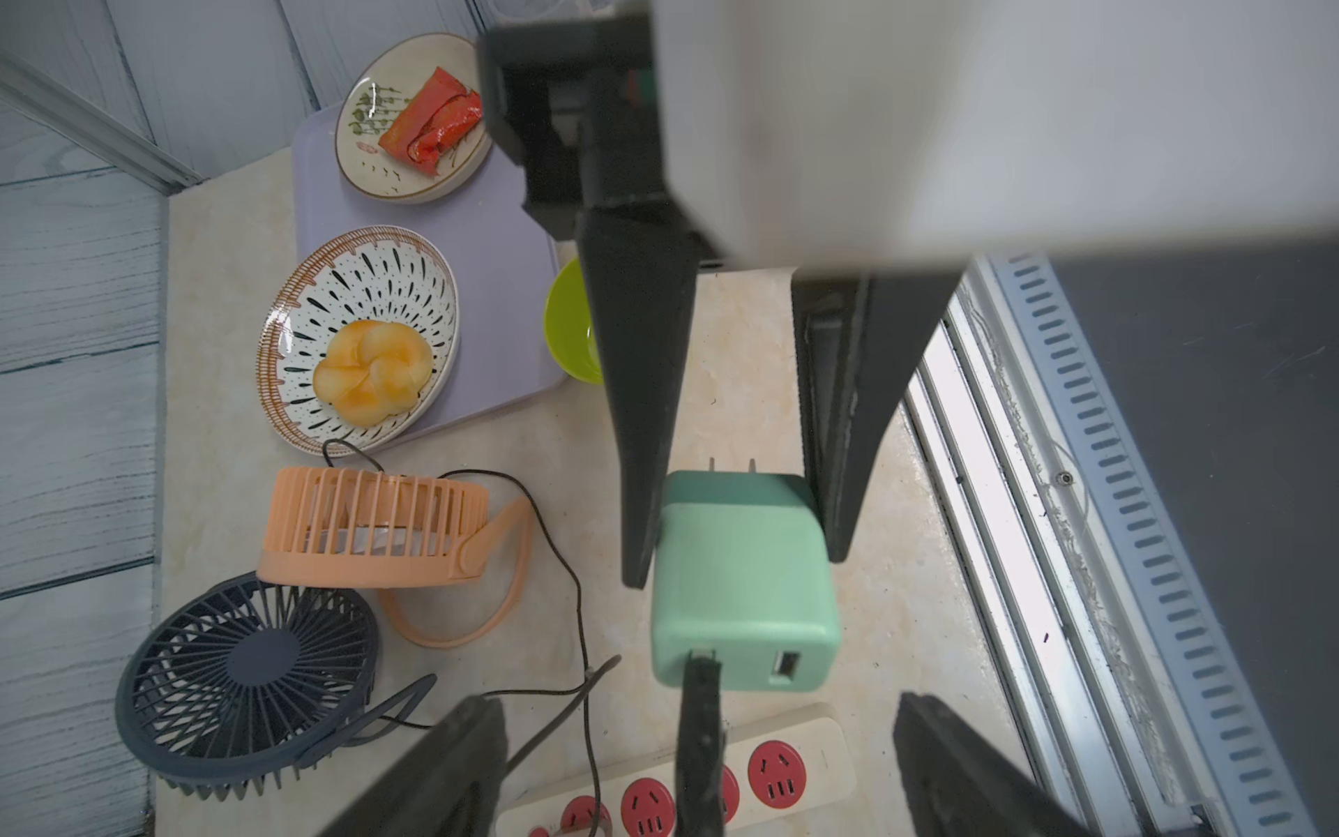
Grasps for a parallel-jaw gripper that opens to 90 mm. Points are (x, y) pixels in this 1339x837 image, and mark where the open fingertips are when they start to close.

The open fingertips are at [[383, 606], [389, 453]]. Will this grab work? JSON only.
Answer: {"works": true}

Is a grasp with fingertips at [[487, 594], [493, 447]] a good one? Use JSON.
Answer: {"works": false, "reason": "misses"}

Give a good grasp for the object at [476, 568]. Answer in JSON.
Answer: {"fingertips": [[358, 603], [380, 455]]}

